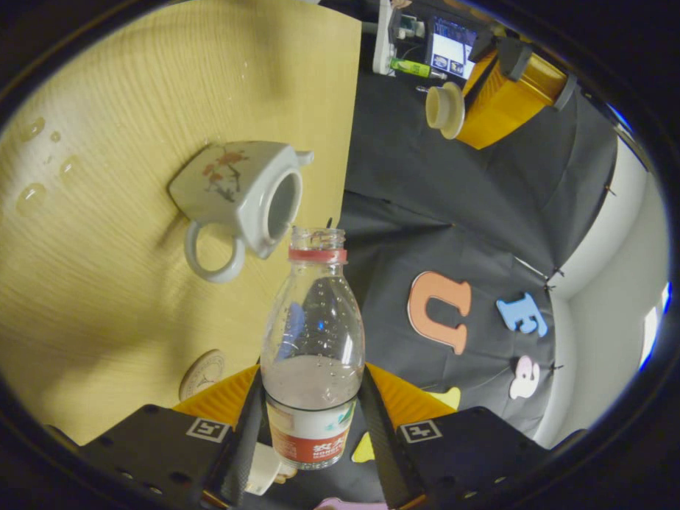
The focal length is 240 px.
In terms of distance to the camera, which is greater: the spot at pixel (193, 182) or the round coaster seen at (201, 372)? The round coaster seen at (201, 372).
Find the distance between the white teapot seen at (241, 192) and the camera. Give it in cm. 7.8cm.
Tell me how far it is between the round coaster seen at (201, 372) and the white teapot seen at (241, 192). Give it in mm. 203mm.
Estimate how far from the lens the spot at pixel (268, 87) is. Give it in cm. 13.1cm.
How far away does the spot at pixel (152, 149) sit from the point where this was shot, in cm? 6.8cm.
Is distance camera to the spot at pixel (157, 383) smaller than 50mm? No.
